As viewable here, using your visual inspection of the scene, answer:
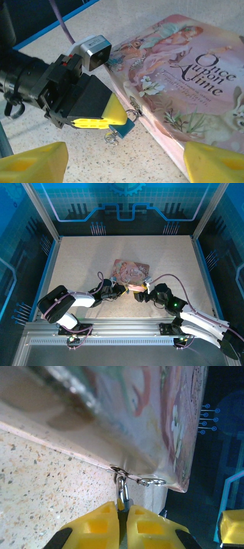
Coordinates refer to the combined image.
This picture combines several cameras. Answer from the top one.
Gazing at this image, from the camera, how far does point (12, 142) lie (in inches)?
11.95

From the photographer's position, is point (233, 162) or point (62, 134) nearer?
point (233, 162)

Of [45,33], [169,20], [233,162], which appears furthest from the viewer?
[45,33]

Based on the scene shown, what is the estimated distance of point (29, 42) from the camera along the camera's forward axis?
1.987ft

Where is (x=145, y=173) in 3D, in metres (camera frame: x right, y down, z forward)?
(0.033, 0.116, 0.215)

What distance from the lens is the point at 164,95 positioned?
0.187m

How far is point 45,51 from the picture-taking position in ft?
1.664

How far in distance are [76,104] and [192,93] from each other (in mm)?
134

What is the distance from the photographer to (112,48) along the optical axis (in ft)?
0.904

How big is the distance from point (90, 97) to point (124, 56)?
0.106 metres

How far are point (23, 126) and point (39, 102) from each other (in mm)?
216

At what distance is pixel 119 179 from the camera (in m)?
0.218

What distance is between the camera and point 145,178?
21.2cm

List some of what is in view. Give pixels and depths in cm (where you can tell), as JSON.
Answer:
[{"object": "purple cable", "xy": [61, 19]}, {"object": "key", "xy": [111, 139], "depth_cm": 25.9}, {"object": "padlock", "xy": [124, 128], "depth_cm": 19.4}, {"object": "pink box", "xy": [186, 74], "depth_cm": 19.9}, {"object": "hasp", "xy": [135, 105], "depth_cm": 21.5}]

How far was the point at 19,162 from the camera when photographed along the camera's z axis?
0.239 feet

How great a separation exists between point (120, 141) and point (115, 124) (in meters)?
0.074

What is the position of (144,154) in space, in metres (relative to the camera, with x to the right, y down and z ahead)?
(0.034, 0.095, 0.232)

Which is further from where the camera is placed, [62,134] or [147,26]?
[147,26]
